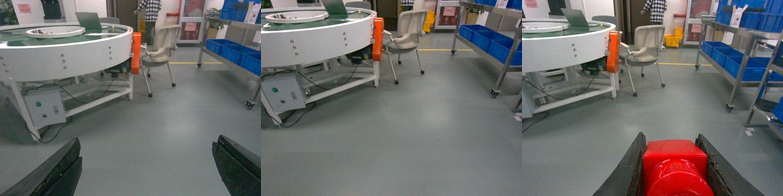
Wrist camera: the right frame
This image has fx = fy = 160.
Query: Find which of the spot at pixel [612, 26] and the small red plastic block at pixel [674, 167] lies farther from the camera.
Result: the spot at pixel [612, 26]
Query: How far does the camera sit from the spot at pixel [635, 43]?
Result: 1.91 m
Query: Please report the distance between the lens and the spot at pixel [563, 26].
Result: 1.82 m
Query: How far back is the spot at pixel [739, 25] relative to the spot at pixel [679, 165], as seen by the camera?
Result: 2.00 m
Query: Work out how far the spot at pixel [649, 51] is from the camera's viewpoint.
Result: 2.07 m
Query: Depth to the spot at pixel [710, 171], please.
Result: 0.08 m
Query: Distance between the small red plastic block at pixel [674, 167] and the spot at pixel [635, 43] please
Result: 1.99 m
